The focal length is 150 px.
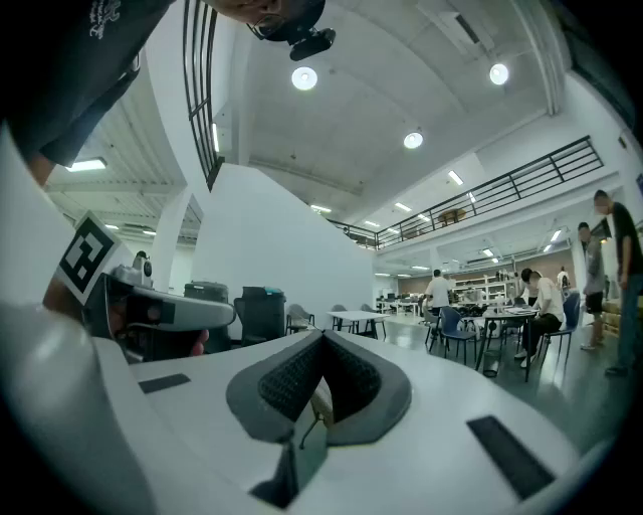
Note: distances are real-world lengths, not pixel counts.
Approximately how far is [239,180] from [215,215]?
3.022 feet

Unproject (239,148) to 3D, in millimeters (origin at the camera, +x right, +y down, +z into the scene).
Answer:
(-2377, -3121, 3506)

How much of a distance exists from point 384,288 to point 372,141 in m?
7.11

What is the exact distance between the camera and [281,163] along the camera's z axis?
5570 mm

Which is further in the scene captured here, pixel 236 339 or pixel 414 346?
pixel 414 346

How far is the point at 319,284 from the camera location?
3.04 meters

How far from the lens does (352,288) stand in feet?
11.23

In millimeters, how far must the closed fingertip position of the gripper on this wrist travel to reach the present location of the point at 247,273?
2671

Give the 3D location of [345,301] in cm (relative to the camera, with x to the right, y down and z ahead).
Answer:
(50.8, 98.7, 325.5)

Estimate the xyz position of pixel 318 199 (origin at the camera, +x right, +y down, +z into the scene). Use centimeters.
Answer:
(-16.5, -298.4, 764.8)

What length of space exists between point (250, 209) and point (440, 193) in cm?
765.8

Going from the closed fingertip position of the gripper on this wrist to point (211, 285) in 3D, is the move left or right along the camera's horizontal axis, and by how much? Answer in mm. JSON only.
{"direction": "left", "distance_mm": 1463}

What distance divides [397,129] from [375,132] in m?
0.72

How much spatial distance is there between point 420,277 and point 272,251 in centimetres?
805.0

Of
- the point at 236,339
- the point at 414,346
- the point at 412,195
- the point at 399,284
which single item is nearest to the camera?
the point at 236,339

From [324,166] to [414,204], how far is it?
4794 mm

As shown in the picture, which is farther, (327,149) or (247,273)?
(327,149)

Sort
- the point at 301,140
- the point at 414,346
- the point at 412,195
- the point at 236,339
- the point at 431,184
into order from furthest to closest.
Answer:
the point at 412,195 → the point at 431,184 → the point at 301,140 → the point at 414,346 → the point at 236,339

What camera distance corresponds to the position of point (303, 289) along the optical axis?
9.391 ft

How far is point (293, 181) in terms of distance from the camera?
6.43 metres

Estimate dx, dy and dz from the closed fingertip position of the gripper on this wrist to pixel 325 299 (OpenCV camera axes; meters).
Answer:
(0.066, 0.819, 2.926)

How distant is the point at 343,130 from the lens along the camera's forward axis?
4103 millimetres

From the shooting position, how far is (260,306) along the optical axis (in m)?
1.69

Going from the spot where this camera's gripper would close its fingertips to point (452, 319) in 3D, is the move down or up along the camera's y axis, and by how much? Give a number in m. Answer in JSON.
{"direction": "down", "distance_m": 0.899}

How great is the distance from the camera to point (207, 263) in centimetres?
218.2

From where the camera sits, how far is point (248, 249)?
252.7 centimetres

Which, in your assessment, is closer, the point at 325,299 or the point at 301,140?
the point at 325,299
